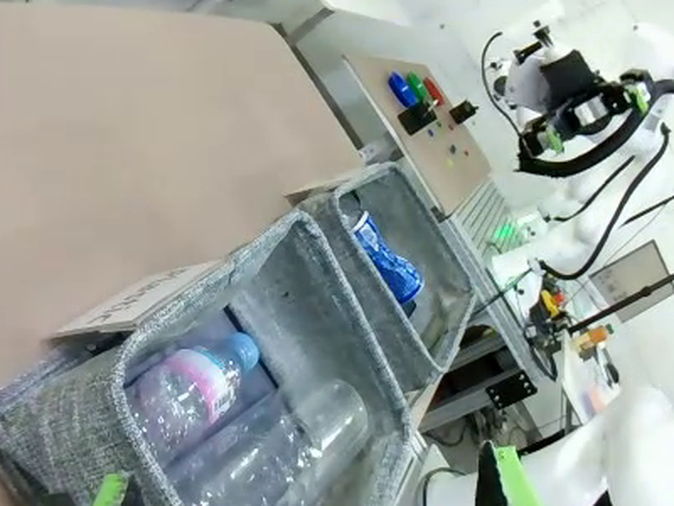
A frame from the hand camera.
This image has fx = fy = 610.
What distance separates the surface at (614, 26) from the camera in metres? 2.77
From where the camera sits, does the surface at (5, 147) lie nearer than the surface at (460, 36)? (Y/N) Y
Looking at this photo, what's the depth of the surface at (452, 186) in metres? 2.05
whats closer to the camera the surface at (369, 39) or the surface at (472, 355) surface at (472, 355)
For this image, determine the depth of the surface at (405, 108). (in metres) 2.03
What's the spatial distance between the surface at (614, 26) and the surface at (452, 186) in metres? 1.57
